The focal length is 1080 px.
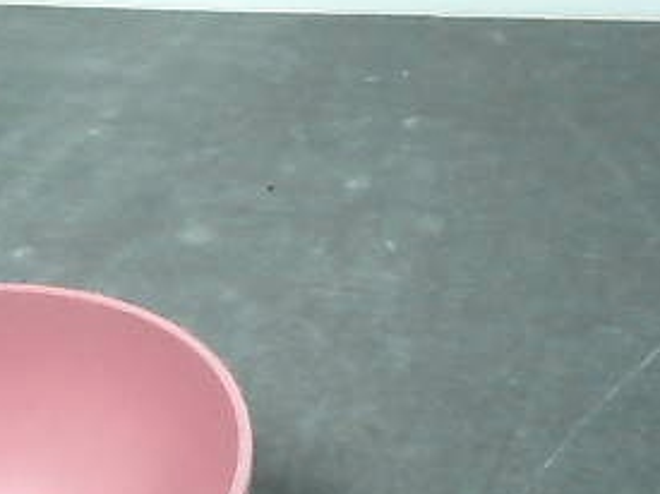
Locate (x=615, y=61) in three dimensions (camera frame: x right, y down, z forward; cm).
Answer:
(16.6, -10.7, 67.1)

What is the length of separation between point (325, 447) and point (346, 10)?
19.13 inches

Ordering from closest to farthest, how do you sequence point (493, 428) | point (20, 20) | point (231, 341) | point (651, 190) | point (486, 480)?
point (486, 480) < point (493, 428) < point (231, 341) < point (651, 190) < point (20, 20)

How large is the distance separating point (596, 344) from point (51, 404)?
0.208 meters

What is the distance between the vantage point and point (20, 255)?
45.5cm

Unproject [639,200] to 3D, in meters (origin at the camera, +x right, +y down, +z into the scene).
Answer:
(0.137, -0.020, 0.503)

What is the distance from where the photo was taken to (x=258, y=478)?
12.93 inches

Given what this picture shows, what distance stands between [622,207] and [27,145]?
297 mm

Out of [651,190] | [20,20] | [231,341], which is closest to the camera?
[231,341]

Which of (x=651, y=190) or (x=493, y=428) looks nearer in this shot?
(x=493, y=428)

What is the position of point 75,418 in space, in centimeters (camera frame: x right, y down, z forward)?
(-6.5, 4.4, 27.0)

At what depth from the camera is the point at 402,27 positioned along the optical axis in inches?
28.98

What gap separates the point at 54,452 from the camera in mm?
272

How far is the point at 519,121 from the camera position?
0.589 m

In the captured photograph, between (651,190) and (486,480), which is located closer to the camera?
(486,480)

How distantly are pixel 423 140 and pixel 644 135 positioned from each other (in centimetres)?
11.0

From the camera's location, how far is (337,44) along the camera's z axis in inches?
28.00

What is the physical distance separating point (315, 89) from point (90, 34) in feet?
0.615

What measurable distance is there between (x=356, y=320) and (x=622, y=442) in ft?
0.360

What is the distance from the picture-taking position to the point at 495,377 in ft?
1.237

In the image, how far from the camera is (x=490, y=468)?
0.334m

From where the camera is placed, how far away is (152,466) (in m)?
0.253
